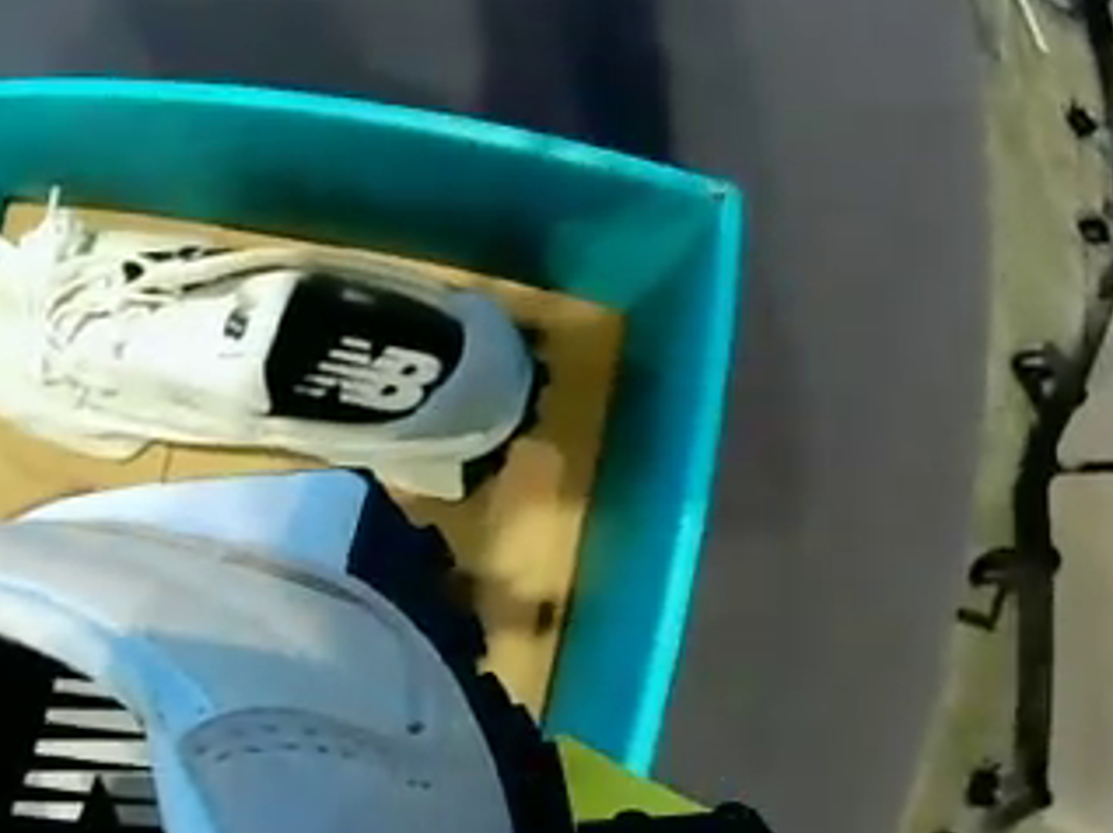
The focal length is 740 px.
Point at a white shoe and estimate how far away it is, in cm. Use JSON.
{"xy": [236, 355], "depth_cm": 24.4}
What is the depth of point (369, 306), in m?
0.311
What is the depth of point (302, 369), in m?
0.312
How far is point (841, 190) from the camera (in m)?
0.384
